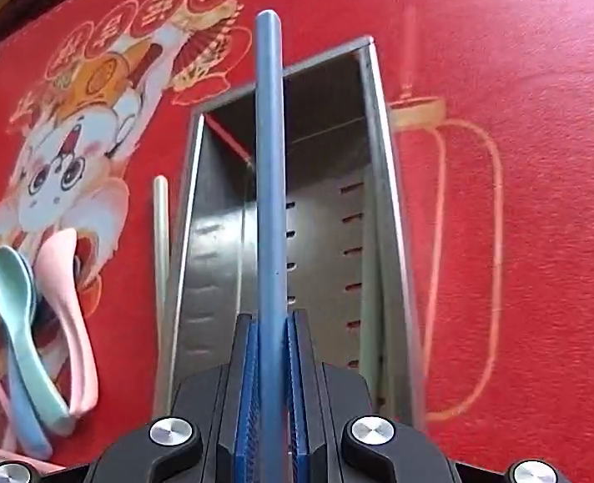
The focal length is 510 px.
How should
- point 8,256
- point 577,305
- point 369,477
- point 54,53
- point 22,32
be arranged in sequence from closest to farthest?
point 369,477
point 577,305
point 8,256
point 54,53
point 22,32

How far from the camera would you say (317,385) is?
0.092 m

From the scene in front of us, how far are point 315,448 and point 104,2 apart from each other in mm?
576

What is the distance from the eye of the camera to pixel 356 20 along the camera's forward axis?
0.919 feet

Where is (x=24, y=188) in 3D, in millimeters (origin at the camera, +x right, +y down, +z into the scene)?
(-234, -43, 398)

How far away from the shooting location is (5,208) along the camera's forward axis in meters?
0.402

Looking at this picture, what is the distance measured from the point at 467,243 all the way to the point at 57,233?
25.2cm

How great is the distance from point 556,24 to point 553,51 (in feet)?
0.061

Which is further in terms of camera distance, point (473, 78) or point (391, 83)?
point (391, 83)

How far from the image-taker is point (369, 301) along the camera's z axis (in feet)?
0.648

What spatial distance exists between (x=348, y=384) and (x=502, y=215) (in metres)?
0.124

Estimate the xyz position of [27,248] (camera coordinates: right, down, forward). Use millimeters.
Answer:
(-202, 7, 352)

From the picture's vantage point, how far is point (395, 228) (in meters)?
0.162

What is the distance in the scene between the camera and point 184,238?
0.209 meters

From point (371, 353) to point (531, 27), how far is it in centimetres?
17.1

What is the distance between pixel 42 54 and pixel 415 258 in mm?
545

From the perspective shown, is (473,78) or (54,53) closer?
(473,78)

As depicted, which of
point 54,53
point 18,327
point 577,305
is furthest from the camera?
point 54,53

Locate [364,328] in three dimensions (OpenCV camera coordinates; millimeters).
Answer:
(25, 33, 192)

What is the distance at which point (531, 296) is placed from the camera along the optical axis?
6.68 inches

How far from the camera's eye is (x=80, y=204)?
0.338m

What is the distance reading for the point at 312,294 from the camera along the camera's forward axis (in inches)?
8.44

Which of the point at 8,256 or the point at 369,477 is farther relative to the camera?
the point at 8,256
